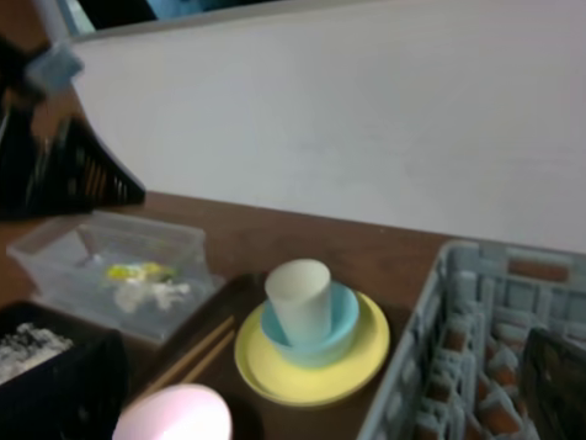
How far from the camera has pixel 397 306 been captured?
1.726ft

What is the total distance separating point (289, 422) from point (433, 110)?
0.45m

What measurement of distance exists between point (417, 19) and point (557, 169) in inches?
10.81

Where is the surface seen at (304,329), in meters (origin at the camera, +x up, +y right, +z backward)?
(-0.125, 0.014, -0.457)

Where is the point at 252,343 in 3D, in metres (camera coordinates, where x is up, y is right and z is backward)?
(-0.155, -0.049, -0.506)

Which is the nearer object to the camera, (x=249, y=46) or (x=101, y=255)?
(x=249, y=46)

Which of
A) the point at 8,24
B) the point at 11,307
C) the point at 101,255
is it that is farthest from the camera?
the point at 8,24

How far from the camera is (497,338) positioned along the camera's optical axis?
16.98 inches

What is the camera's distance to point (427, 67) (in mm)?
539

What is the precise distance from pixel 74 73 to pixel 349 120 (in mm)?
423

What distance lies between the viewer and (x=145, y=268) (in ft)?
2.23

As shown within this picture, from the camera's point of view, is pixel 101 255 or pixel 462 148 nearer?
pixel 462 148

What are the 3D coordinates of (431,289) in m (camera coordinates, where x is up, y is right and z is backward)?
(-0.071, 0.142, -0.401)

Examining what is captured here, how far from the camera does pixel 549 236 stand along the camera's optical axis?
560 mm

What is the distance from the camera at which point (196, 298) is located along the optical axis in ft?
1.99

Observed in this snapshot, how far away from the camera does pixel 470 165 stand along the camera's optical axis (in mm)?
572

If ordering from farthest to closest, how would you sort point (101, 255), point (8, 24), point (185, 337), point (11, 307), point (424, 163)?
point (8, 24) > point (101, 255) > point (11, 307) > point (424, 163) > point (185, 337)

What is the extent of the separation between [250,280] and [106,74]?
61.1cm

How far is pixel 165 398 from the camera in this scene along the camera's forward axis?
41.3 cm

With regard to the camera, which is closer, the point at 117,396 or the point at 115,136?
the point at 117,396

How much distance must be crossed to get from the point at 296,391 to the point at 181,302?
244mm

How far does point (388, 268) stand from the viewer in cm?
59.7

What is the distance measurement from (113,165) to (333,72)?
1.390 feet
